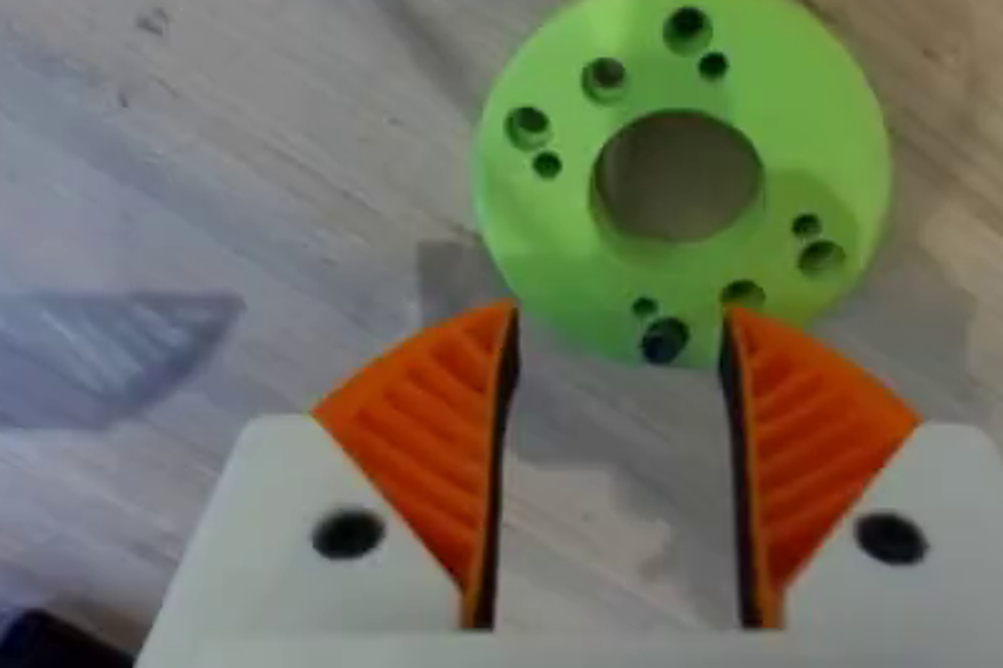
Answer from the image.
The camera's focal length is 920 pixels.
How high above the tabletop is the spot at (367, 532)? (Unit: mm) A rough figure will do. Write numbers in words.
One hundred thirty millimetres.

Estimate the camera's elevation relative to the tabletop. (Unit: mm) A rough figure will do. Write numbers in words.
Two hundred two millimetres.

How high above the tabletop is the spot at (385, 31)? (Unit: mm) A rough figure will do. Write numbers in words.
Zero millimetres.

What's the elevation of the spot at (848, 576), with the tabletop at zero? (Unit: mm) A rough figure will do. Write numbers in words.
One hundred thirty-five millimetres.

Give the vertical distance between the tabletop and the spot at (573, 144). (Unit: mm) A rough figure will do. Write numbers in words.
Twenty millimetres.

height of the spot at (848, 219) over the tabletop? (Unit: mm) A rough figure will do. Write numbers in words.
Twenty millimetres.

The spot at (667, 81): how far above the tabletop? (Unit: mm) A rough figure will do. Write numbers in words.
Twenty millimetres.

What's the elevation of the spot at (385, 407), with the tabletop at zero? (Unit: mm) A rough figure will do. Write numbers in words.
One hundred nine millimetres.

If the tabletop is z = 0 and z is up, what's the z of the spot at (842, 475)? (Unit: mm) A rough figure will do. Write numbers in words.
One hundred seventeen millimetres.

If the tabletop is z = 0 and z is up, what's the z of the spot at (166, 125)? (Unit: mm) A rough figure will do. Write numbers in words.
Zero millimetres.

